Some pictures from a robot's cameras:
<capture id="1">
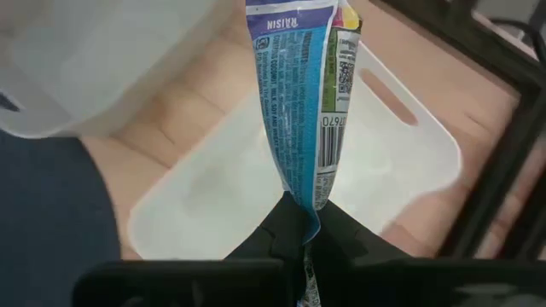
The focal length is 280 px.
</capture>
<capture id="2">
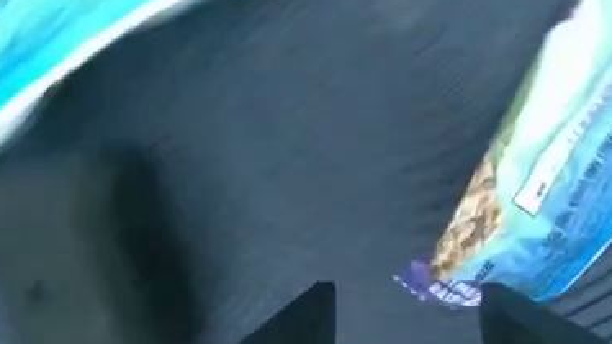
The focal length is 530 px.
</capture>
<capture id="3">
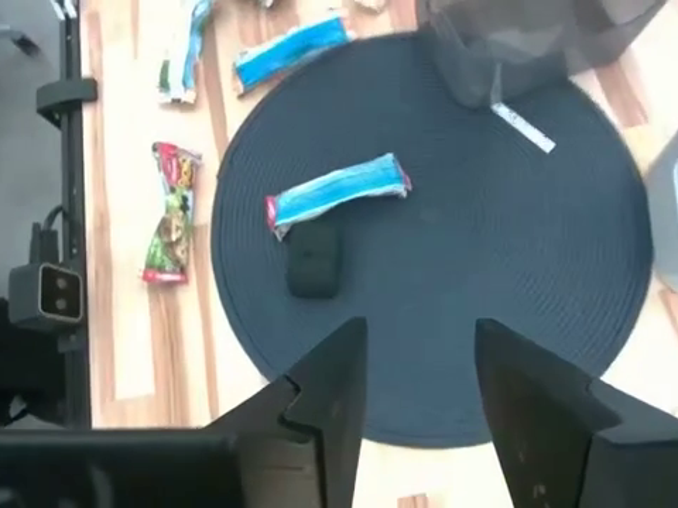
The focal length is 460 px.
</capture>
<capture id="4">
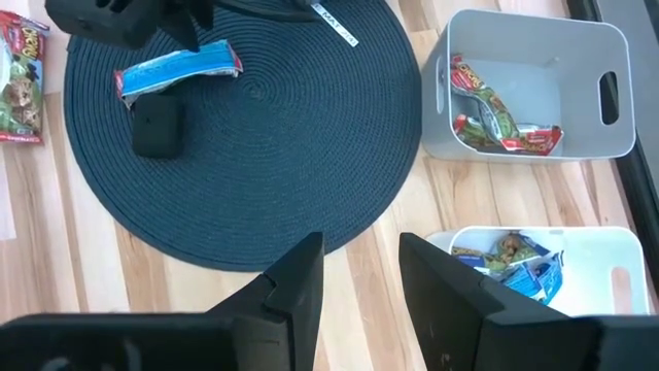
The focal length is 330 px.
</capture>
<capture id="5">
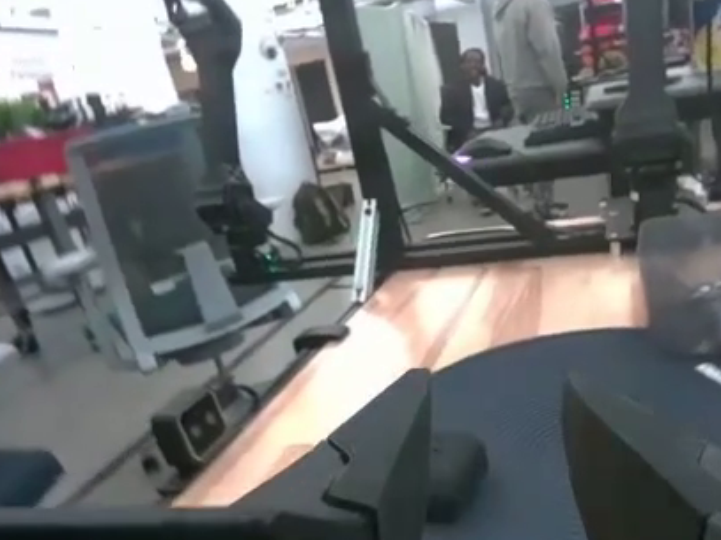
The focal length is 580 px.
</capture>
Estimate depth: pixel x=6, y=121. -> 3.889m.
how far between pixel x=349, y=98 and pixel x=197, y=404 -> 0.469m.
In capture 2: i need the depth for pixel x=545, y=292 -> 0.101m.
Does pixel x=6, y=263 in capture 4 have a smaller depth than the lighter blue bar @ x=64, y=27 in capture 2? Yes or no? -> No.
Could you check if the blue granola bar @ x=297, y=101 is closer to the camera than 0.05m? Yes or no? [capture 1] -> No.
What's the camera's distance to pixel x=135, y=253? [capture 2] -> 0.136m.
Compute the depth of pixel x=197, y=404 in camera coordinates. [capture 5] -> 0.459m.
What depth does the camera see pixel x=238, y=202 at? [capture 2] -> 0.145m.
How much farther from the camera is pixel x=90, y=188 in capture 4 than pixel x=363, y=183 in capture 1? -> 0.089m.
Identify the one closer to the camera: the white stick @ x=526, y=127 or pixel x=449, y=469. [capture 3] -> Pixel x=449, y=469.
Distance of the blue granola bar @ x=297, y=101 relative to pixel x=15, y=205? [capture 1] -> 0.288m.
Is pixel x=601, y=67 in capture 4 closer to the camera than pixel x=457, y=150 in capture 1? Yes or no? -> No.
